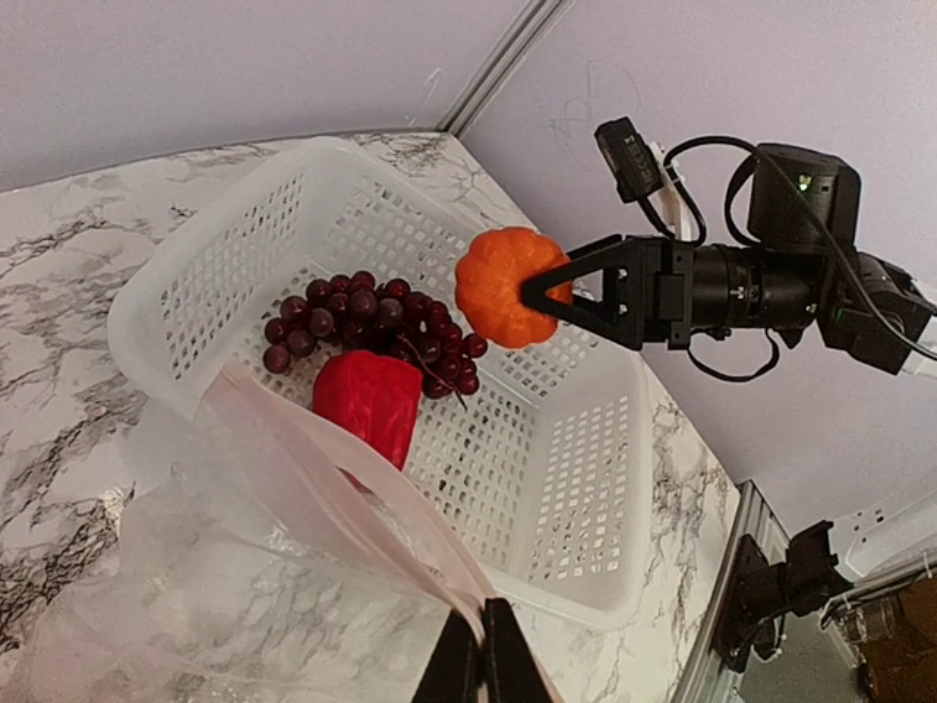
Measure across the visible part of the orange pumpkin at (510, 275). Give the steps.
Actual size ≈ 7.4 cm
Endpoints: (498, 343), (519, 227)
Apparent size = √((519 - 498)² + (343 - 227)²) = 118 px
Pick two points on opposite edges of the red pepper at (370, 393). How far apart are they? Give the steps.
Actual size ≈ 6.9 cm
Endpoints: (325, 363), (415, 424)
Apparent size = √((415 - 325)² + (424 - 363)²) = 109 px
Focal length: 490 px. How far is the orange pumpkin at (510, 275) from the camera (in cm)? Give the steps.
Distance from the camera = focal length · actual size / apparent size = 490 · 7.4 / 118 = 30.7 cm
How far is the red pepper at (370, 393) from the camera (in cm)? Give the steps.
Distance from the camera = focal length · actual size / apparent size = 490 · 6.9 / 109 = 31.0 cm
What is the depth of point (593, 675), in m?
0.347
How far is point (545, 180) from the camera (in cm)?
69.9
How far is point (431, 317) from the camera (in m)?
0.363
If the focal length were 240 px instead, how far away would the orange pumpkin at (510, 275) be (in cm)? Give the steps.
Distance from the camera = focal length · actual size / apparent size = 240 · 7.4 / 118 = 15.1 cm
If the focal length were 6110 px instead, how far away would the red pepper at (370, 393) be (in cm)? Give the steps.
Distance from the camera = focal length · actual size / apparent size = 6110 · 6.9 / 109 = 386.8 cm
